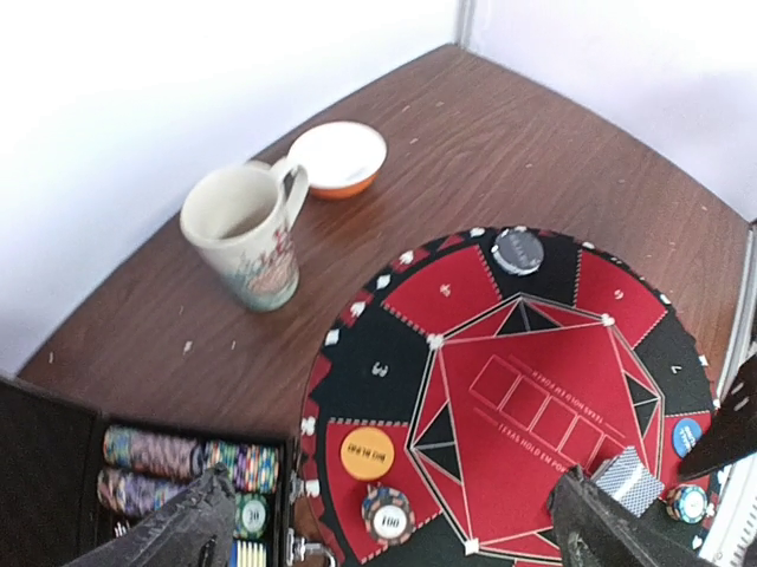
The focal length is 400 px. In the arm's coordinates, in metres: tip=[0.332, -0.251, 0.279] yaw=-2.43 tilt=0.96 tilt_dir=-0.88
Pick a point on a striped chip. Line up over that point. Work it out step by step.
Striped chip: pixel (389, 514)
Going straight down, the gripper lands at: (390, 502)
Gap right in the image ≈ 0.000 m
Gap up in the image ≈ -0.011 m
Image right, in the arm's axes = (cos(yaw), sin(yaw)) = (cos(-2.43), sin(-2.43)) = (-0.757, -0.653)
Image up, in the arm's axes = (-sin(yaw), cos(yaw)) = (0.653, -0.757)
Move = gap right * image right + gap up * image up = 0.000 * (-0.757, -0.653) + (-0.011) * (0.653, -0.757) = (-0.007, 0.008) m
Target = tip + move = (0.332, -0.251) + (-0.007, 0.008) = (0.325, -0.243) m
Distance to move = sqrt((-0.007)^2 + 0.008^2) = 0.011 m
Lined up before the move (within 0.02 m)? 0.011 < 0.02, so yes
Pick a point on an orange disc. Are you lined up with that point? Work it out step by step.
Orange disc: pixel (364, 451)
Going straight down, the gripper lands at: (390, 502)
Gap right in the image ≈ -0.023 m
Gap up in the image ≈ 0.047 m
Image right, in the arm's axes = (cos(yaw), sin(yaw)) = (cos(-2.43), sin(-2.43)) = (-0.757, -0.653)
Image up, in the arm's axes = (-sin(yaw), cos(yaw)) = (0.653, -0.757)
Move = gap right * image right + gap up * image up = -0.023 * (-0.757, -0.653) + 0.047 * (0.653, -0.757) = (0.048, -0.021) m
Target = tip + move = (0.332, -0.251) + (0.048, -0.021) = (0.380, -0.272) m
Distance to move = sqrt(0.048^2 + (-0.021)^2) = 0.052 m
Lined up (within 0.02 m)? 0.052 >= 0.02, so no
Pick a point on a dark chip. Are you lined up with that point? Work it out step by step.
Dark chip: pixel (517, 248)
Going straight down, the gripper lands at: (390, 502)
Gap right in the image ≈ 0.150 m
Gap up in the image ≈ 0.272 m
Image right, in the arm's axes = (cos(yaw), sin(yaw)) = (cos(-2.43), sin(-2.43)) = (-0.757, -0.653)
Image up, in the arm's axes = (-sin(yaw), cos(yaw)) = (0.653, -0.757)
Move = gap right * image right + gap up * image up = 0.150 * (-0.757, -0.653) + 0.272 * (0.653, -0.757) = (0.064, -0.304) m
Target = tip + move = (0.332, -0.251) + (0.064, -0.304) = (0.396, -0.555) m
Distance to move = sqrt(0.064^2 + (-0.304)^2) = 0.311 m
Lined up (within 0.02 m)? 0.311 >= 0.02, so no
